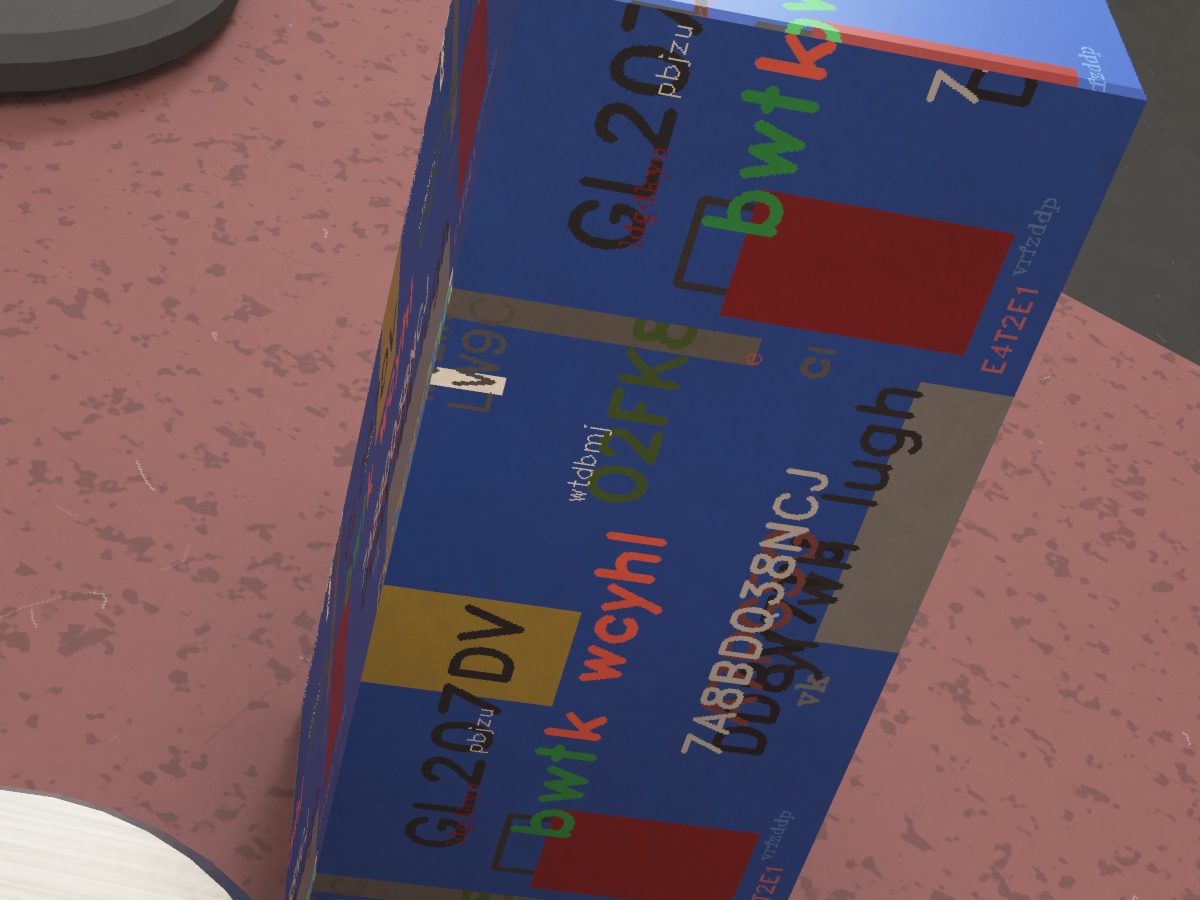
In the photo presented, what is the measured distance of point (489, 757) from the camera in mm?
312

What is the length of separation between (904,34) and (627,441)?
0.203 ft

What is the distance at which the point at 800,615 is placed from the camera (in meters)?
0.296

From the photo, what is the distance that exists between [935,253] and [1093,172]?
0.020 metres

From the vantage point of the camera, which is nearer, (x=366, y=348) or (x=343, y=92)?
(x=366, y=348)

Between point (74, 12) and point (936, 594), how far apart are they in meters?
0.251

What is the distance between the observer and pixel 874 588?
29.3cm

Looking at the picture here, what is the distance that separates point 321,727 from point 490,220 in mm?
131

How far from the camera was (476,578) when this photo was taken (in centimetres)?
28.9

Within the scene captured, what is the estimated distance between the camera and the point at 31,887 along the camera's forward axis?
24.2 centimetres

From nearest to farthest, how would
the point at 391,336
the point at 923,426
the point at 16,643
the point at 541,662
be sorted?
1. the point at 923,426
2. the point at 541,662
3. the point at 391,336
4. the point at 16,643

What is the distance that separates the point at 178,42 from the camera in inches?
22.16

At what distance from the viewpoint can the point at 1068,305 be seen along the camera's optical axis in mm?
583

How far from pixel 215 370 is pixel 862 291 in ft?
0.824

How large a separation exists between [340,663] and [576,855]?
4.7cm

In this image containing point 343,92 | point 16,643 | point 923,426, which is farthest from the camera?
point 343,92

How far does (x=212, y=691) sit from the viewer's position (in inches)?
16.39

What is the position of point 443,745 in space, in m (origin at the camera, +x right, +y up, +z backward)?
(-0.022, -0.041, -0.310)

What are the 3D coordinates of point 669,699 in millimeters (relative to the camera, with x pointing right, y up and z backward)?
(9, -34, -306)

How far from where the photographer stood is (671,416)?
27.3cm

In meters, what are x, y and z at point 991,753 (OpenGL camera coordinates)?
(0.079, -0.061, -0.451)
